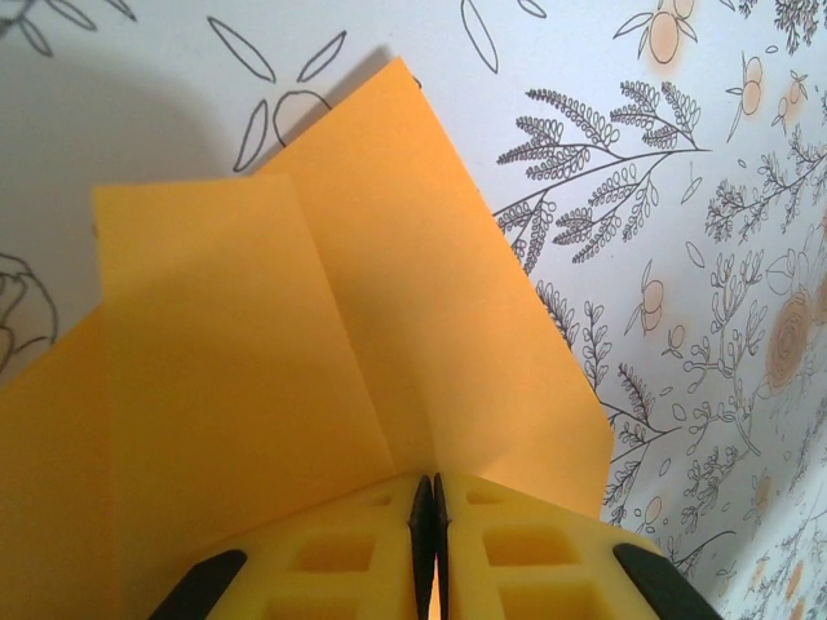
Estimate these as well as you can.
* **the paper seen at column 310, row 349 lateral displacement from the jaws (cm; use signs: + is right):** -1.8
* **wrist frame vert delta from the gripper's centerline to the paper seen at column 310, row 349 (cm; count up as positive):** 3.4
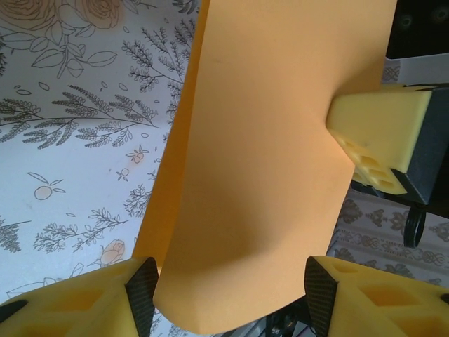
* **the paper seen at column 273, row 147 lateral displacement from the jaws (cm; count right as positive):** 1.6
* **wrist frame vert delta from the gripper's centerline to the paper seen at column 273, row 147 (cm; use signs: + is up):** 3.3
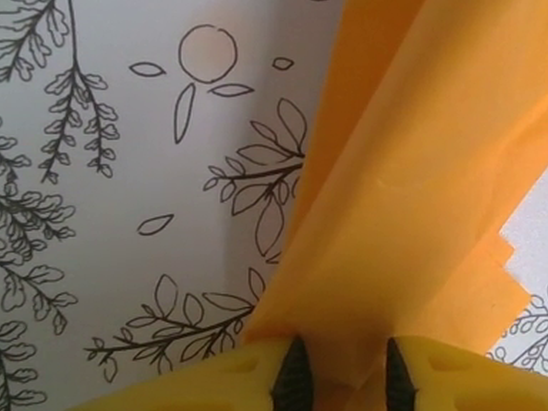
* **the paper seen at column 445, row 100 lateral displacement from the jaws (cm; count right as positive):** 1.4
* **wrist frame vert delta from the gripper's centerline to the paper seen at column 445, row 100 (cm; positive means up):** 4.5
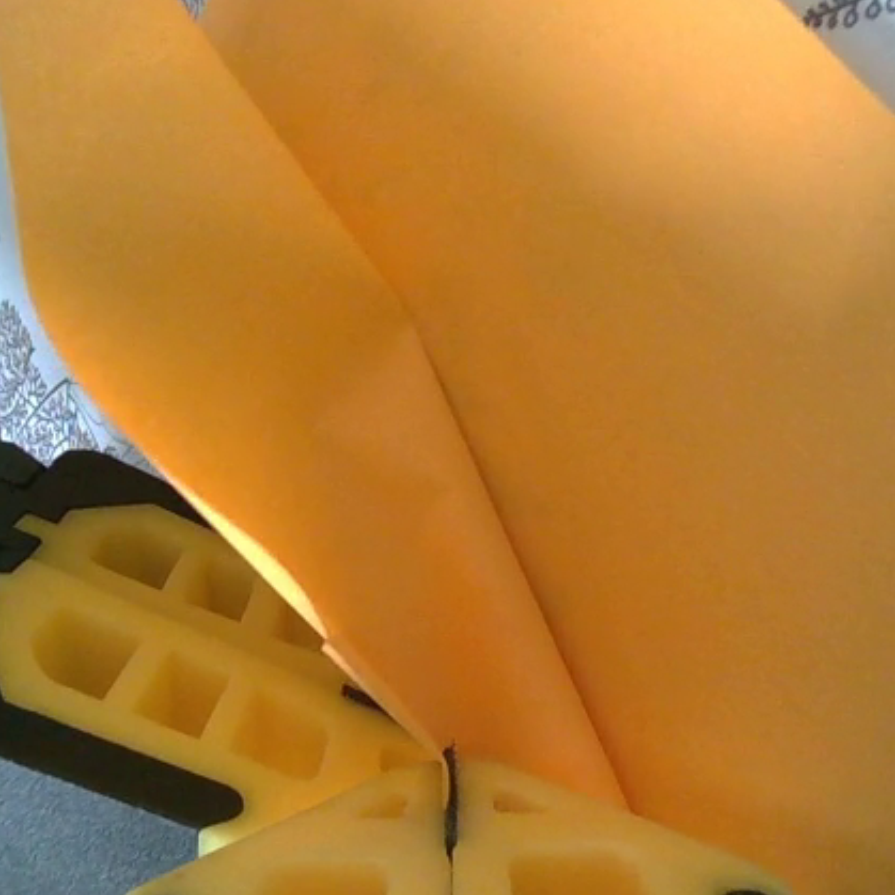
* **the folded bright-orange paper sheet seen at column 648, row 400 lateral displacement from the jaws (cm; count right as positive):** 2.0
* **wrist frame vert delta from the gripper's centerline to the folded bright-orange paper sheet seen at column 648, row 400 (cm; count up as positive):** 4.4
